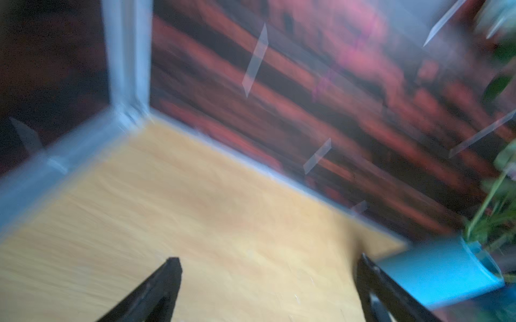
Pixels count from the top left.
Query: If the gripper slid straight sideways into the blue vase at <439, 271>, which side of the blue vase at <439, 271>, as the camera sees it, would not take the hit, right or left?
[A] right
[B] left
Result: A
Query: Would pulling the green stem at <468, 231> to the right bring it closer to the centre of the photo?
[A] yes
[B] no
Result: B
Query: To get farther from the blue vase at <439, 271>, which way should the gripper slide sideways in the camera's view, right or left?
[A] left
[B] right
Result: A
